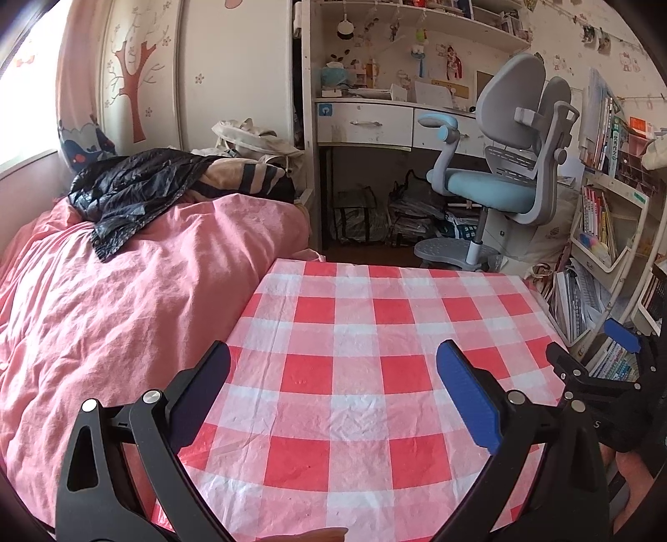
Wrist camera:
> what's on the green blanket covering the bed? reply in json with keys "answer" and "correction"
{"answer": "a dark jacket and some other bunched-up fabric items", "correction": "the bed cover is pink, not green"}
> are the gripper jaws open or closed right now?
they're open
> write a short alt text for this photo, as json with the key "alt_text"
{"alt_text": "a bedroom with a bed, a checkered tablecloth, a desk chair and shelves of books, seen between black gripper jaws"}
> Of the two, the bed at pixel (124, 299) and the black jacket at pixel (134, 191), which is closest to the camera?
The bed.
